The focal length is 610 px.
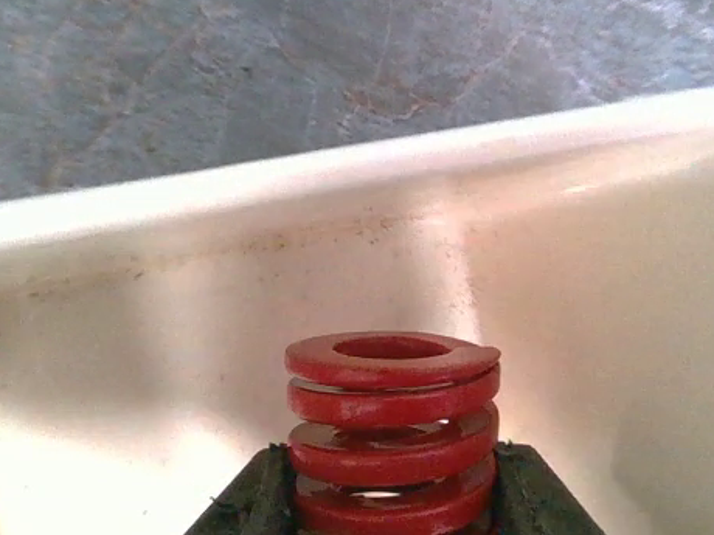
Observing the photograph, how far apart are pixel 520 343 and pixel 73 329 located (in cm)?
8.6

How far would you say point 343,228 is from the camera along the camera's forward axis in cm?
11.8

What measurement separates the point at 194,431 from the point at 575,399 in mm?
79

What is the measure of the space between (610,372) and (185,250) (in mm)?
92

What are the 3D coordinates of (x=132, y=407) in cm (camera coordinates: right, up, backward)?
(-4.1, -2.5, -11.2)

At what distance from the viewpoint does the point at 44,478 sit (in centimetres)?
11.0

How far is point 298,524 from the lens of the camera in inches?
3.02

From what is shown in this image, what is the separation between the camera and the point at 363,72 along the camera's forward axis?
0.118 meters

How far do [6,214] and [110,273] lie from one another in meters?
0.020

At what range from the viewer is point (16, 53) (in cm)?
10.9

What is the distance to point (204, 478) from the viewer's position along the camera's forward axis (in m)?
0.114

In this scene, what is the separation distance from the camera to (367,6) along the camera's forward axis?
11.7 cm

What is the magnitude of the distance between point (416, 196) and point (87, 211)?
0.197 ft

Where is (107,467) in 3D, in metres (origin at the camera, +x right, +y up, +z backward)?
(-0.045, -0.036, -0.111)

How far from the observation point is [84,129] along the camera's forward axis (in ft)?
0.364

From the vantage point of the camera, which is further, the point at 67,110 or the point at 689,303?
the point at 689,303

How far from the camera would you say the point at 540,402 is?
0.126 m

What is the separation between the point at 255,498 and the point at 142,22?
0.277ft

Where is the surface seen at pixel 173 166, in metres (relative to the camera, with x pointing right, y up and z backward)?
(-0.033, 0.018, -0.113)
